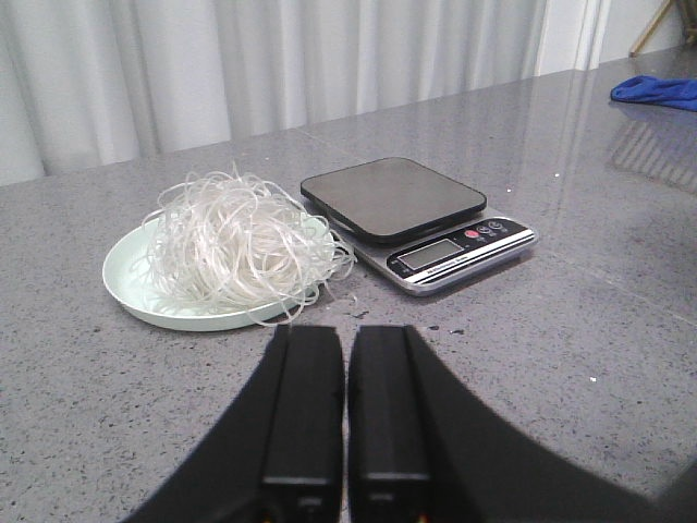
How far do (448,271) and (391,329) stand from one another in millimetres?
304

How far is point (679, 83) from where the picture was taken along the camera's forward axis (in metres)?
0.906

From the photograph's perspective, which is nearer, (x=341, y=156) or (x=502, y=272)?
(x=502, y=272)

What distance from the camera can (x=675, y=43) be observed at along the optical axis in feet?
4.487

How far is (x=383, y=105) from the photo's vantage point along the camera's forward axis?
92.1cm

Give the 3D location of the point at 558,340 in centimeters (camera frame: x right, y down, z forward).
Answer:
(14.4, 7.1, 37.0)

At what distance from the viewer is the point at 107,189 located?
60.9 centimetres

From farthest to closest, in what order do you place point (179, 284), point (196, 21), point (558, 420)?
1. point (196, 21)
2. point (179, 284)
3. point (558, 420)

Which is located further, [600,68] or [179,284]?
[600,68]

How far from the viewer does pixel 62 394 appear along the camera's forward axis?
329 millimetres

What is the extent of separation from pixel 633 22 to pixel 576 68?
0.695 feet

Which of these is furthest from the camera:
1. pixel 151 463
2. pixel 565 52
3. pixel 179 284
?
pixel 565 52

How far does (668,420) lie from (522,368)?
0.083 m

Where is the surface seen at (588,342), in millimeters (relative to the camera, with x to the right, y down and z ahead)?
(164, 72, 368)

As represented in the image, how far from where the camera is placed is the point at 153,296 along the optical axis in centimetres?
41.3

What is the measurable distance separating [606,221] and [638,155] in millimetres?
222

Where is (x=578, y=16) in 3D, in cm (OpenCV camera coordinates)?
(47.4, -45.5, 111.2)

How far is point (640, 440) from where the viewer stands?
0.967ft

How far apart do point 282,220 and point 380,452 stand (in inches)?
12.83

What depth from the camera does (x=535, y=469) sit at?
67mm

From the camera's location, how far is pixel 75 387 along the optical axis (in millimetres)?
334

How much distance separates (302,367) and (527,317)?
0.330 meters

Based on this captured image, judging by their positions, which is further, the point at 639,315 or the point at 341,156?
the point at 341,156
